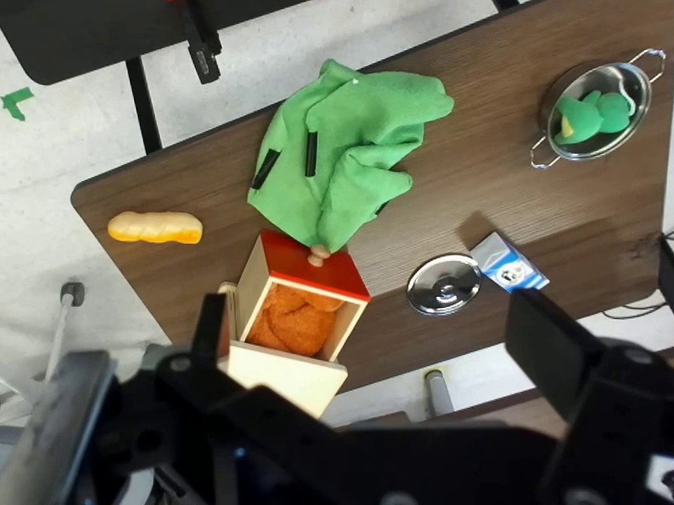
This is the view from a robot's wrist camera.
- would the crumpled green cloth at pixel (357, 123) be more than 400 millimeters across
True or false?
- False
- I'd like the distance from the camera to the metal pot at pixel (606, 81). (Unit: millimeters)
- Looking through the camera, the metal pot at pixel (606, 81) is about 510 millimeters away.
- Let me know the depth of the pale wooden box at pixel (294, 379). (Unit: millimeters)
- The depth of the pale wooden box at pixel (294, 379) is 594 millimeters.
